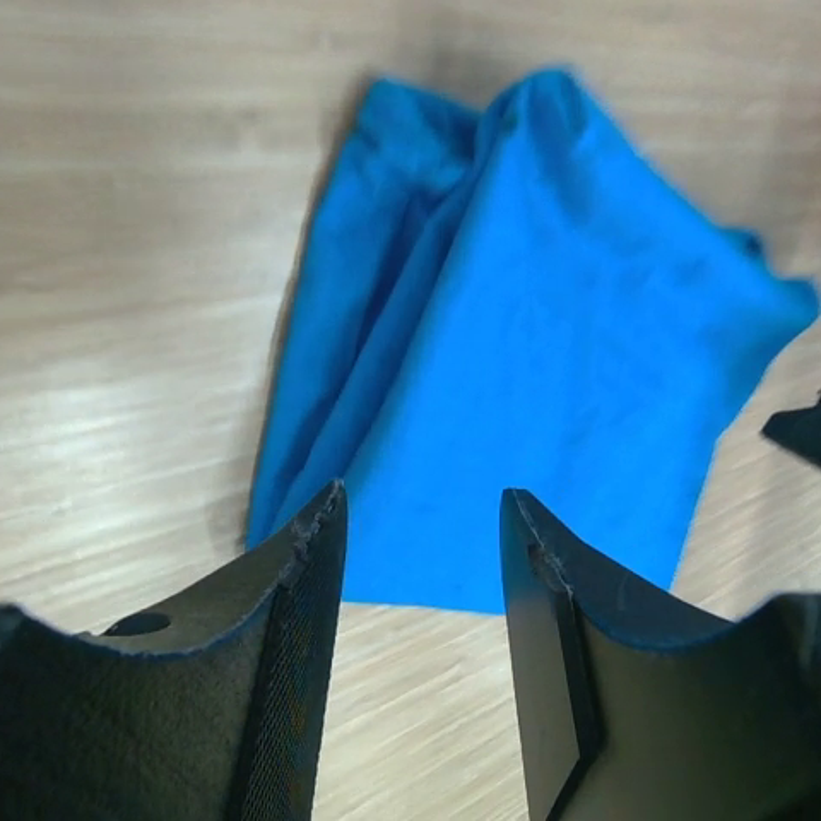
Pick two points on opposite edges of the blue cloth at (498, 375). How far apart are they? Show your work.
Real span ~ 19.0 cm
Edges: (375, 600), (627, 140)
Span in the image = sqrt((627 - 375)**2 + (600 - 140)**2) = 525 px
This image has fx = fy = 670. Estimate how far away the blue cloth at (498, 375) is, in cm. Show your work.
Distance from the camera = focal length * real span / span in the image = 670 * 19.0 / 525 = 24.2 cm
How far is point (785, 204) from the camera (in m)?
0.36
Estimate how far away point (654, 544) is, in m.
0.36
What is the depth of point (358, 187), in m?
0.21
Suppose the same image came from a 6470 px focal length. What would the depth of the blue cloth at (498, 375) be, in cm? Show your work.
Distance from the camera = focal length * real span / span in the image = 6470 * 19.0 / 525 = 234.2 cm
